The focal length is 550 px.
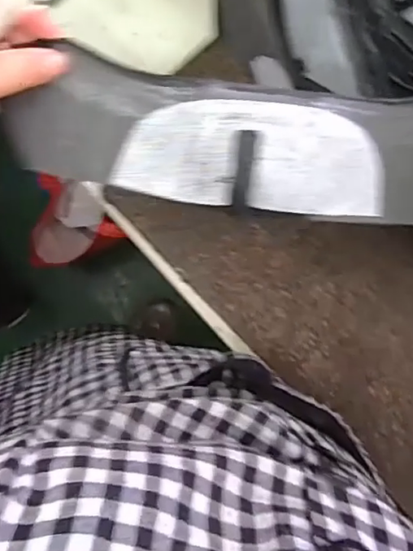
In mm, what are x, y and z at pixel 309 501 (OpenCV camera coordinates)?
(45, 101, 260)

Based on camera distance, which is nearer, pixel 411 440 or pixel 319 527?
pixel 319 527

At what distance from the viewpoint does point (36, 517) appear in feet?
0.69

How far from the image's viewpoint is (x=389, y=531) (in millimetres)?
260

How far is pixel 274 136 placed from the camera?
11.56 inches

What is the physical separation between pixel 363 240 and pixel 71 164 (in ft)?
1.02

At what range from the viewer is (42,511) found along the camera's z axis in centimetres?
21.1

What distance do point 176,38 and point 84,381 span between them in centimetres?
36.8

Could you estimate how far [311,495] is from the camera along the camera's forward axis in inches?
10.36

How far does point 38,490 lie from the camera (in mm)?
219

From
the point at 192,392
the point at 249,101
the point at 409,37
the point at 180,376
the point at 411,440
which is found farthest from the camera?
the point at 411,440

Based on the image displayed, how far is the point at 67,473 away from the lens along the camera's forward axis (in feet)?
0.74

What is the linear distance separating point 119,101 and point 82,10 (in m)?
0.33

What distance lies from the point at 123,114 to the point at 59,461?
0.19 metres

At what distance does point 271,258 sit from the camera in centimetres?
54.3

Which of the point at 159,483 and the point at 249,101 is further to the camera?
the point at 249,101

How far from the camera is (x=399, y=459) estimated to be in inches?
21.04

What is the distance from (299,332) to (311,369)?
36 millimetres

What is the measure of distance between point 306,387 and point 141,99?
329 mm

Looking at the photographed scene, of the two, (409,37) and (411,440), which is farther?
(411,440)

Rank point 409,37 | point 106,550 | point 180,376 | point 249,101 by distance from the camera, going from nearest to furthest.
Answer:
1. point 106,550
2. point 249,101
3. point 180,376
4. point 409,37

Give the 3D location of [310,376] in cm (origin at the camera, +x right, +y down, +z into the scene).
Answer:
(9.6, 9.4, 53.5)

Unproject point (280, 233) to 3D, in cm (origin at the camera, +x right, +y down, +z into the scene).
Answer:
(7.0, -4.2, 54.2)
